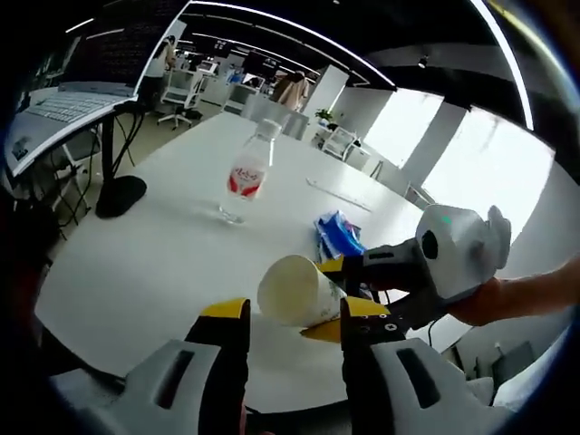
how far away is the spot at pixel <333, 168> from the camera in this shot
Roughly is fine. 0.9 m
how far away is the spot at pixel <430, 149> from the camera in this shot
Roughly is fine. 2.5 m
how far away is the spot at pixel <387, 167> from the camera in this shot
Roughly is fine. 3.4 m
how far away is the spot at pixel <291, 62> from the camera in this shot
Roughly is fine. 4.5 m
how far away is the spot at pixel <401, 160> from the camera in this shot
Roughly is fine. 3.2 m
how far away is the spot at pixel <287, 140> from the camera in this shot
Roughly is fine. 1.0 m
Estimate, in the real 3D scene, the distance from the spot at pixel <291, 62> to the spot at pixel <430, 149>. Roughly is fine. 4.8 m
